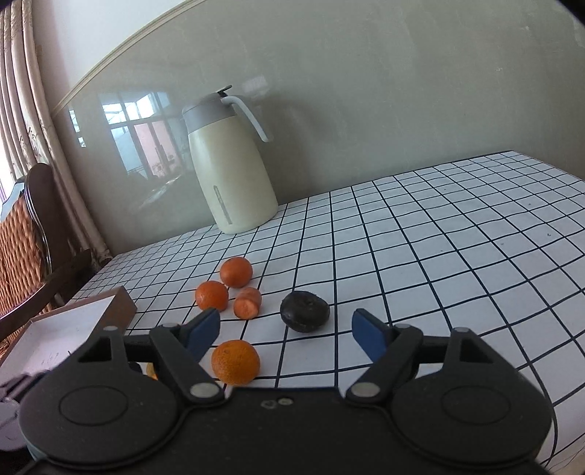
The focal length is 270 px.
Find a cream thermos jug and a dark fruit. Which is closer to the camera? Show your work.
Cream thermos jug: pixel (232, 175), depth ≈ 47.9 cm
Dark fruit: pixel (303, 310), depth ≈ 22.8 cm
Comparison: 22.8 < 47.9
Closer to the camera: dark fruit
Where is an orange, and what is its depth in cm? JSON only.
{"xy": [234, 360], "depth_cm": 19.5}
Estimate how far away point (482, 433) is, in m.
0.03
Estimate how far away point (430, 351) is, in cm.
7.8
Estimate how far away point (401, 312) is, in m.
0.22
